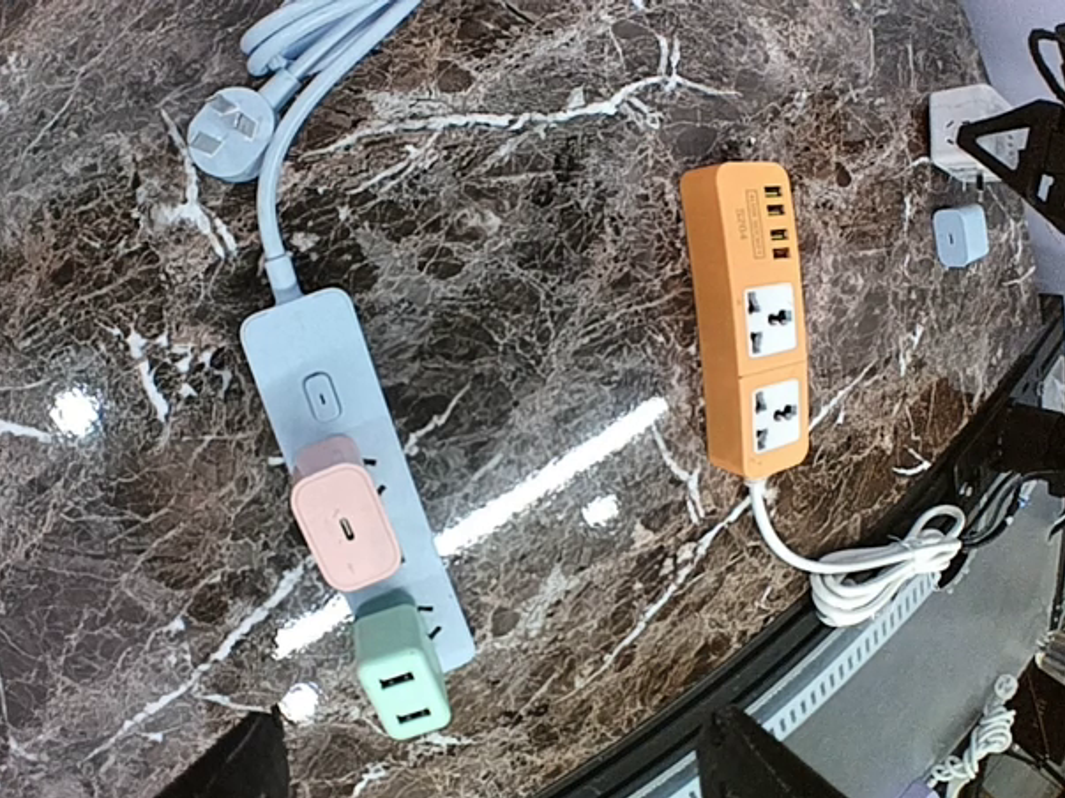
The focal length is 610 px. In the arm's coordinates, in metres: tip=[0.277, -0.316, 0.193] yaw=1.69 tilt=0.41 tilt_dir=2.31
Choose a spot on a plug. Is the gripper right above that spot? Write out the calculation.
Plug: at (334, 498)
Where the gripper would land: (387, 535)
Gap right in the picture ≈ -0.015 m
Gap up in the picture ≈ 0.014 m
Picture right, in the arm's axes = (cos(yaw), sin(yaw)) = (cos(1.69), sin(1.69)) = (-0.119, 0.993)
Picture up, in the arm's axes = (-sin(yaw), cos(yaw)) = (-0.993, -0.119)
Move = gap right × picture right + gap up × picture up = -0.015 × (-0.119, 0.993) + 0.014 × (-0.993, -0.119) = (-0.012, -0.017) m
Goal = tip + move = (0.277, -0.316) + (-0.012, -0.017) = (0.265, -0.333) m
Distance to move = √((-0.012)² + (-0.017)²) = 0.021 m
Lined up (within 0.02 m)? 0.021 ≥ 0.02, so no
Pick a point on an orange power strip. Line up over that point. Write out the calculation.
Orange power strip: at (739, 210)
Where the gripper would land: (387, 535)
Gap right in the picture ≈ 0.172 m
Gap up in the picture ≈ 0.119 m
Picture right, in the arm's axes = (cos(yaw), sin(yaw)) = (cos(1.69), sin(1.69)) = (-0.119, 0.993)
Picture up, in the arm's axes = (-sin(yaw), cos(yaw)) = (-0.993, -0.119)
Move = gap right × picture right + gap up × picture up = 0.172 × (-0.119, 0.993) + 0.119 × (-0.993, -0.119) = (-0.139, 0.157) m
Goal = tip + move = (0.277, -0.316) + (-0.139, 0.157) = (0.138, -0.159) m
Distance to move = √((-0.139)² + 0.157²) = 0.210 m
Lined up already (within 0.02 m)? 0.210 ≥ 0.02, so no
